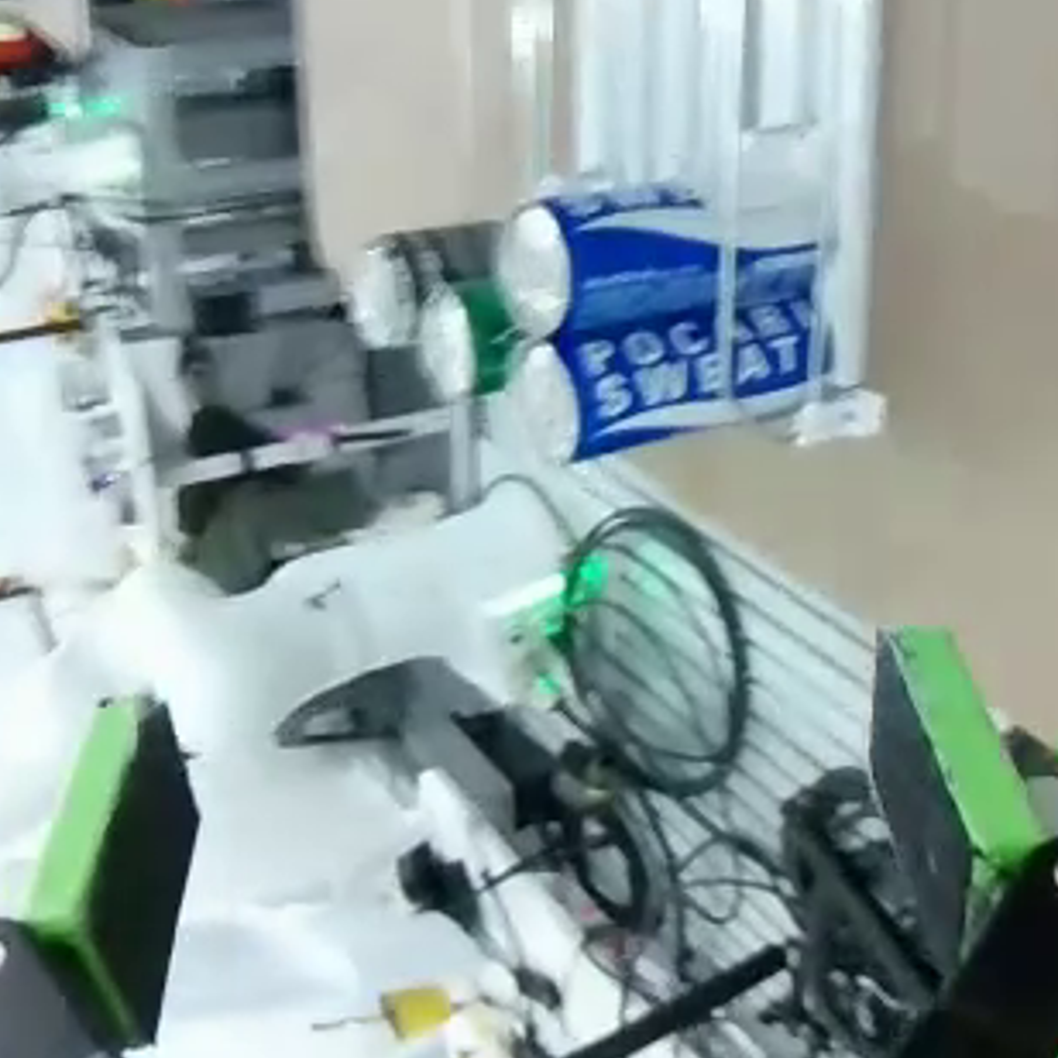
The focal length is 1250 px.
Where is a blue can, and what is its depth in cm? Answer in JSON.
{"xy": [595, 393], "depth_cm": 46.7}
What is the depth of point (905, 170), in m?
0.49
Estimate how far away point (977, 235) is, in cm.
46.4
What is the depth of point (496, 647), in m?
1.06
